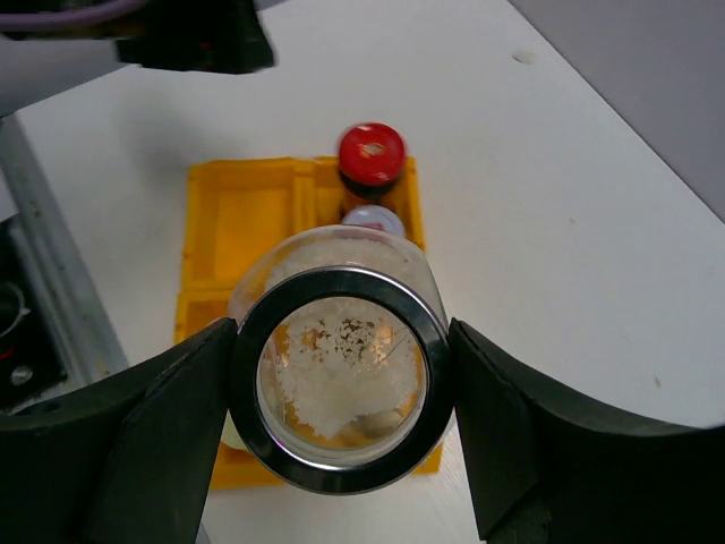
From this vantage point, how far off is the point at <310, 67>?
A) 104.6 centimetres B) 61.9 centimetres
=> B
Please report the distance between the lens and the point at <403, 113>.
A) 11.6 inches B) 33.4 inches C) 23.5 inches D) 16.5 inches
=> C
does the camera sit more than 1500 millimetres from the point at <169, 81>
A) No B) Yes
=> A
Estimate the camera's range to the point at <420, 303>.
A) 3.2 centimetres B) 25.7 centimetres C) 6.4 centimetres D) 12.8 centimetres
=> D
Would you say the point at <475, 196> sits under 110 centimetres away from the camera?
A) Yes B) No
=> A
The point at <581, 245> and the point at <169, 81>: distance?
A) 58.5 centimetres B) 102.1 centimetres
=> A
